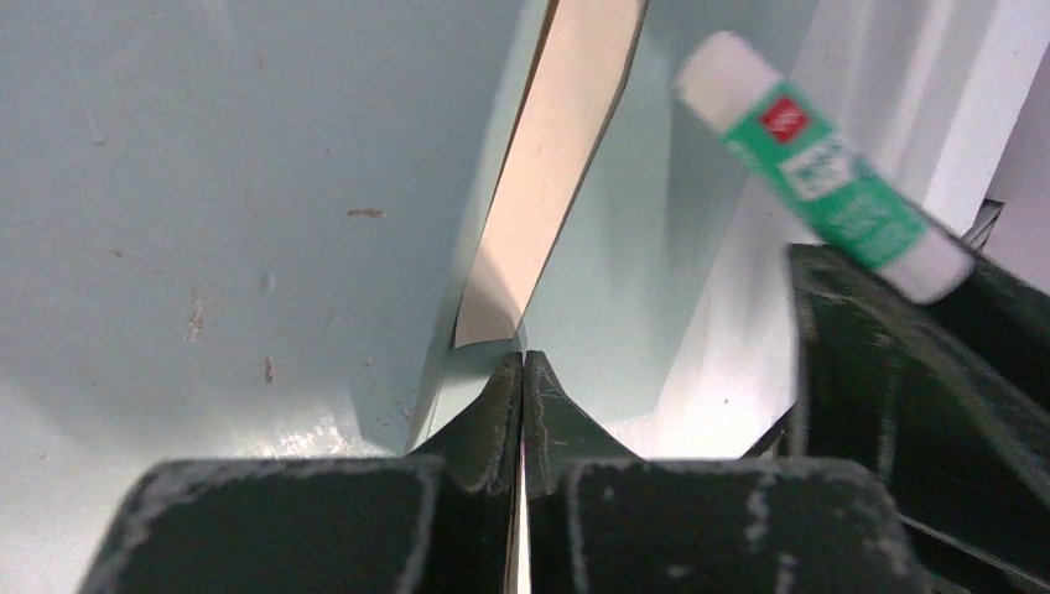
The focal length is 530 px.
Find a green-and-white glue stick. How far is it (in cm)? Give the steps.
Location: (734, 89)
Opposite edges: (694, 53), (945, 295)
Size in pixels = sqrt((945 - 694)^2 + (295 - 53)^2) = 349 px
Actual size: about 8.5 cm
Depth = focal length * actual size / size in pixels = 530 * 8.5 / 349 = 12.9 cm
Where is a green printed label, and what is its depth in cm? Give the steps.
Location: (789, 145)
Opposite edges: (753, 110), (900, 255)
Size in pixels = sqrt((900 - 753)^2 + (255 - 110)^2) = 206 px
Actual size: about 5.0 cm
Depth = focal length * actual size / size in pixels = 530 * 5.0 / 206 = 12.9 cm
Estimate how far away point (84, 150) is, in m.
0.08
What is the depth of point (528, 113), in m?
0.12
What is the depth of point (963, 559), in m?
0.14
